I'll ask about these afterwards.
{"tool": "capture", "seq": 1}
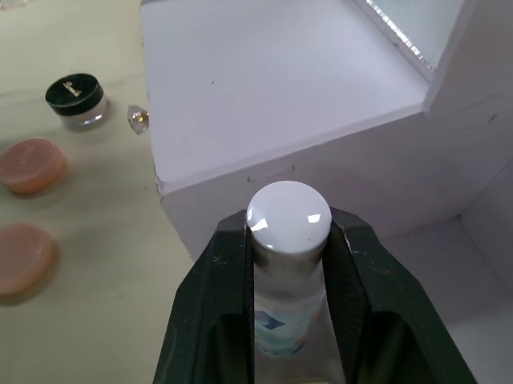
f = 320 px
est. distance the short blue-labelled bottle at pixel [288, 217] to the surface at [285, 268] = 1.4 centimetres
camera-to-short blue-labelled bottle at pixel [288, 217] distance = 8.3 centimetres
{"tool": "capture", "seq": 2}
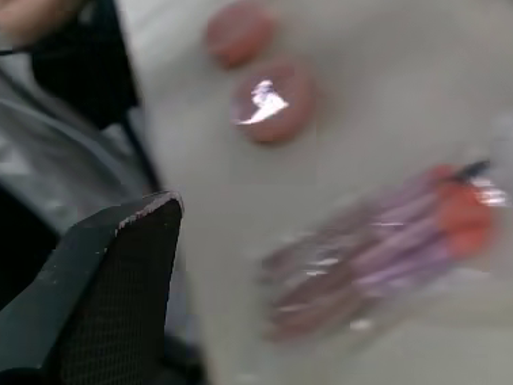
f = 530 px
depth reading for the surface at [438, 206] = 22.7 centimetres
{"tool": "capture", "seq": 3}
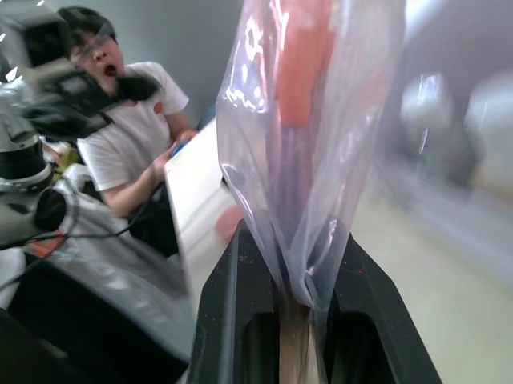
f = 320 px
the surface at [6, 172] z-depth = 35.5 centimetres
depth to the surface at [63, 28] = 27.6 centimetres
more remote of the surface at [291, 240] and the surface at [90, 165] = The surface at [90, 165]
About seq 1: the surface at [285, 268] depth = 8.3 centimetres
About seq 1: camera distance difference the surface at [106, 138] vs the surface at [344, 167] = 17.4 centimetres
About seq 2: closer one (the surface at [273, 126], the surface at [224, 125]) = The surface at [273, 126]
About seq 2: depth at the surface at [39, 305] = 6.6 centimetres
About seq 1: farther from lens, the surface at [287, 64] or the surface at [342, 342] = The surface at [287, 64]
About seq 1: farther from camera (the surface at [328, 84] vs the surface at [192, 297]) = The surface at [328, 84]
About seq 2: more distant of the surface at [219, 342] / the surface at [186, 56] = The surface at [186, 56]
